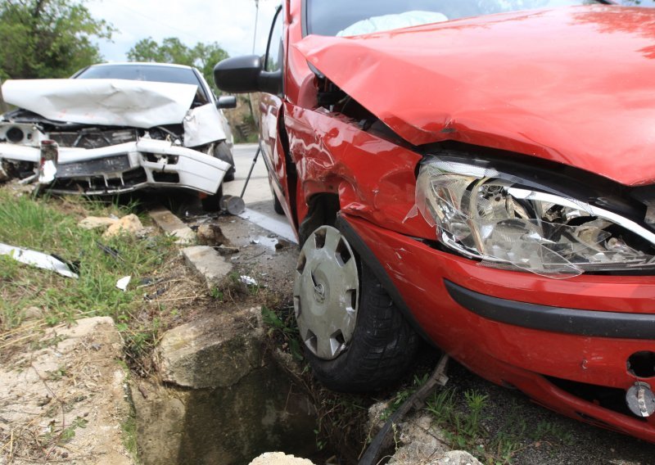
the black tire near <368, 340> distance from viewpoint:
1.6 m
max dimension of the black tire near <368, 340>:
0.5 m
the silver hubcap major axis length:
0.4 m
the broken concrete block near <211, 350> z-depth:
2.2 m
